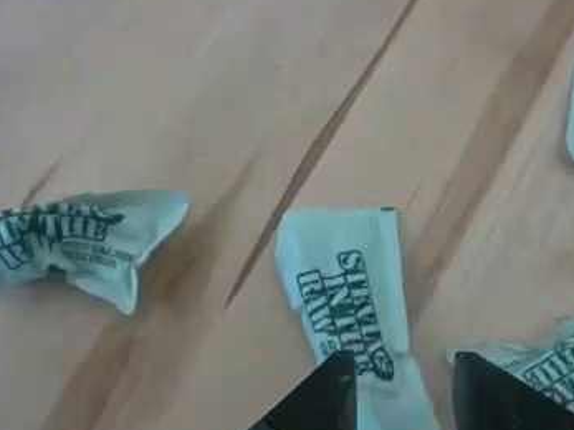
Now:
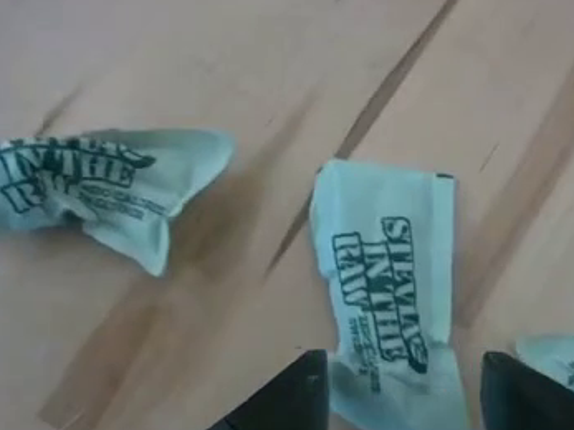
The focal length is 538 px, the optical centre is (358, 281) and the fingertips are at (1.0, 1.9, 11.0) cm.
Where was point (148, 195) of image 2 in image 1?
[119, 246]
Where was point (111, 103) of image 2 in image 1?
[86, 172]
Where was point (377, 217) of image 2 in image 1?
[334, 253]
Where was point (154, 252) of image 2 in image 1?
[127, 294]
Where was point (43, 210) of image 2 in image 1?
[31, 266]
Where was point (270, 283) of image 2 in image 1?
[231, 312]
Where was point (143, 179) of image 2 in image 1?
[114, 233]
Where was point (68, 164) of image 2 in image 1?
[50, 226]
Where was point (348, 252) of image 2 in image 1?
[311, 287]
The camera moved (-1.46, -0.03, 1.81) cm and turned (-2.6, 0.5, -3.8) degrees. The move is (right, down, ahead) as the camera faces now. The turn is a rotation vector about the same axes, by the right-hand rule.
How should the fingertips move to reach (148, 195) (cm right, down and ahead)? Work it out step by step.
Match in image 1: (119, 246)
Lens distortion: small
With the camera's turn undone = (119, 246) rotated by (2.6, -0.5, 3.8) degrees = (116, 205)
Disparity in x = 116 - 148 = -32 px
Pixels from centre = 116 - 358 = -242 px
Depth = (focal length · move right - pixels from centre · move ahead) / disparity = (538 · (-1.46) - (-242) · 1.81) / (-32) = (-785.48 - (-438.02)) / (-32) = -347.46 / (-32) = 10.9 cm
Right of the camera = (x - centre x) · depth / focal length = (148 - 358) · 10.9 / 538 = -4.3 cm
Down from the camera = (y - centre y) · depth / focal length = (195 - 281) · 10.9 / 538 = -1.7 cm
From the fingertips = (right, down, depth) - fingertips = (-4.3, -1.7, 10.9) - (1.0, 1.9, 11.0) = (-5.3, -3.6, -0.1) cm
Between the fingers? no
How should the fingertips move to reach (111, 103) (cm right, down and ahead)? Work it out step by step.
Match in image 1: (86, 172)
Lens distortion: small
With the camera's turn undone = (86, 172) rotated by (2.6, -0.5, 3.8) degrees = (86, 127)
Disparity in x = 86 - 111 = -25 px
Pixels from centre = 86 - 358 = -272 px
Depth = (focal length · move right - pixels from centre · move ahead) / disparity = (538 · (-1.46) - (-272) · 1.81) / (-25) = (-785.48 - (-492.32)) / (-25) = -293.16 / (-25) = 11.7 cm
Right of the camera = (x - centre x) · depth / focal length = (111 - 358) · 11.7 / 538 = -5.4 cm
Down from the camera = (y - centre y) · depth / focal length = (103 - 281) · 11.7 / 538 = -3.9 cm
From the fingertips = (right, down, depth) - fingertips = (-5.4, -3.9, 11.7) - (1.0, 1.9, 11.0) = (-6.4, -5.8, 0.7) cm
Between the fingers? no
